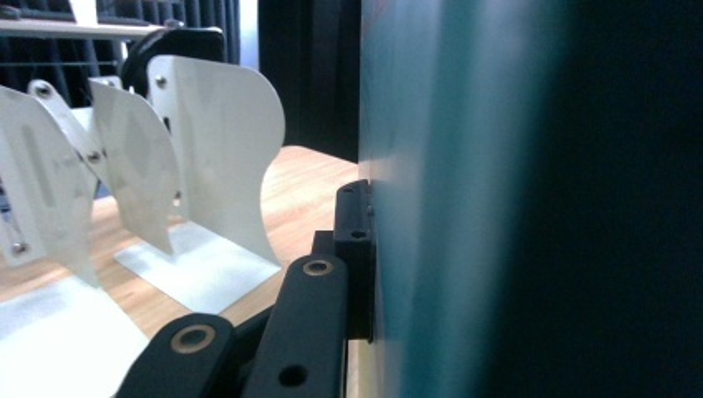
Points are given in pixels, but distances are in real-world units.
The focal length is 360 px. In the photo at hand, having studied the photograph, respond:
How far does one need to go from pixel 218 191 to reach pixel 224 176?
0.86 inches

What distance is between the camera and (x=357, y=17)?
1365mm

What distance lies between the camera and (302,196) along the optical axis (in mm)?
478

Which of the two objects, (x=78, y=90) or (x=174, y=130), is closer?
(x=174, y=130)

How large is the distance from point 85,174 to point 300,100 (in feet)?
4.32

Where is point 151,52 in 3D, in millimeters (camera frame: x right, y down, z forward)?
(-448, -330, 801)

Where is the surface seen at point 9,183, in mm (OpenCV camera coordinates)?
(-243, -12, 254)

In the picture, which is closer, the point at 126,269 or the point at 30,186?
the point at 30,186

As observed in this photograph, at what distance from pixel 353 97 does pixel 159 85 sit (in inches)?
49.21

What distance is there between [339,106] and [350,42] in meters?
0.26

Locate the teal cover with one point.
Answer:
(465,206)

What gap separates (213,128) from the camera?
1.063 feet

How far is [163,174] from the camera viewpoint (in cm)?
27.0

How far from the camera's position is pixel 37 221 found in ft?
0.89

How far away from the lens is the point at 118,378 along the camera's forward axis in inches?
8.77

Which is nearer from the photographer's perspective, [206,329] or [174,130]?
[206,329]

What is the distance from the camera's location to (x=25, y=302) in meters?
0.27

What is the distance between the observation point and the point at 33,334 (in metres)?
0.25
